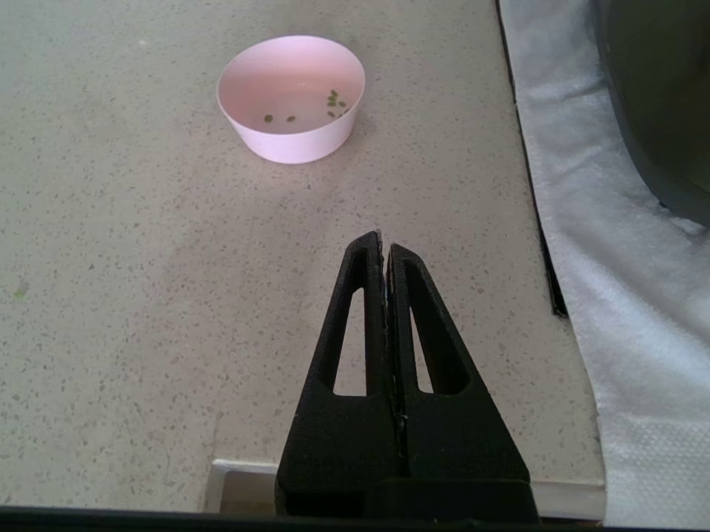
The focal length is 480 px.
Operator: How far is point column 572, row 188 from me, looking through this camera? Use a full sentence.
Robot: Relative to the camera, point column 572, row 188 sits at a depth of 39.2 centimeters.
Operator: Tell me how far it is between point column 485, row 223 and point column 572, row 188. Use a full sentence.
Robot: Between point column 485, row 223 and point column 572, row 188, the distance is 7.5 centimeters.
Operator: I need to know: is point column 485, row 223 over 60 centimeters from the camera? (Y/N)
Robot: N
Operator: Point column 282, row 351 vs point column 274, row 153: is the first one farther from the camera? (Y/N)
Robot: N
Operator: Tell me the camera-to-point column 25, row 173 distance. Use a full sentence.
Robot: From the viewpoint of this photo, point column 25, row 173 is 41.3 centimeters away.
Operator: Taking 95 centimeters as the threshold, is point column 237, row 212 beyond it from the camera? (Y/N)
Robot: N
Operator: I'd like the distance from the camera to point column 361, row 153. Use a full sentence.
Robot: The distance from the camera to point column 361, row 153 is 42.5 centimeters.
